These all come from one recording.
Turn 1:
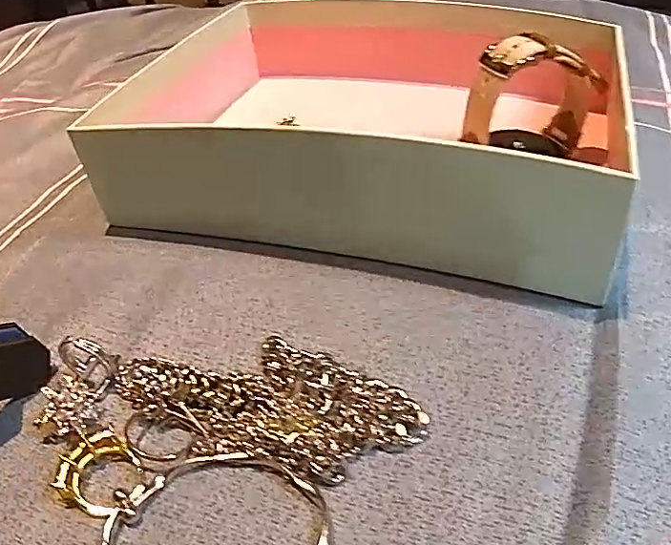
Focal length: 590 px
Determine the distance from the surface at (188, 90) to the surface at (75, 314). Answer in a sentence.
The distance of the surface at (188, 90) from the surface at (75, 314) is about 133mm.

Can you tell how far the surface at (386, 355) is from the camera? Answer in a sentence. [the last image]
The range from the camera to the surface at (386, 355) is 165mm.

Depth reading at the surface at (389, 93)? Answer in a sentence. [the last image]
The surface at (389, 93) is at a depth of 299mm.

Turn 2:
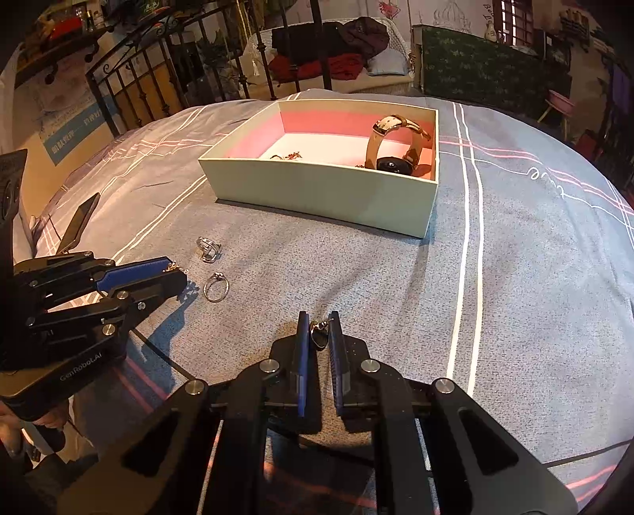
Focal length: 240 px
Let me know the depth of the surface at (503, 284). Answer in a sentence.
The estimated depth of the surface at (503, 284) from the camera is 125mm.

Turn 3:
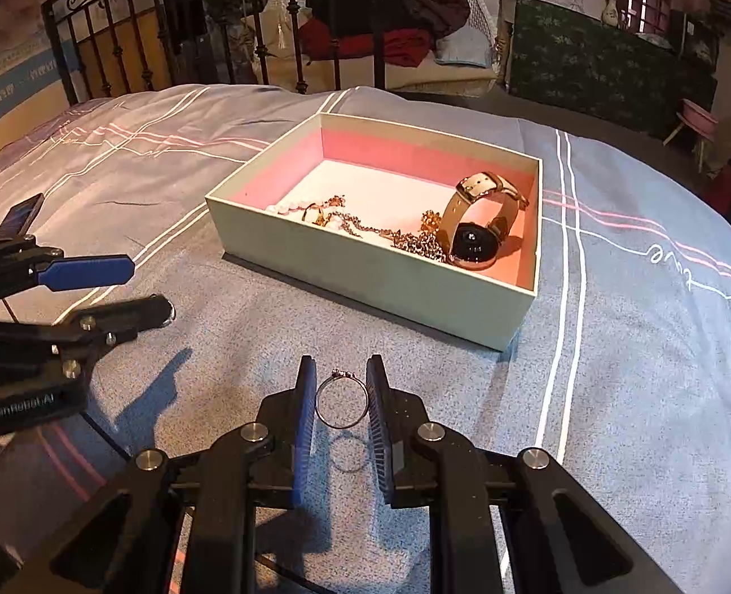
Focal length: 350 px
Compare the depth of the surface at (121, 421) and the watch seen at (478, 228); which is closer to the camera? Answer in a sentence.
Between the surface at (121, 421) and the watch seen at (478, 228), the lens is nearest to the surface at (121, 421).

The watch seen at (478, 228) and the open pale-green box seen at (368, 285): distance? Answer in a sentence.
From the watch seen at (478, 228) to the open pale-green box seen at (368, 285) it is 101mm.

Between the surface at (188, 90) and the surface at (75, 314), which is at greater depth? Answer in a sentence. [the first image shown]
Of the surface at (188, 90) and the surface at (75, 314), the one sitting further away is the surface at (188, 90).

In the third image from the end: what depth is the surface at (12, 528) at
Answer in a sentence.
The surface at (12, 528) lies at roughly 128mm from the camera.

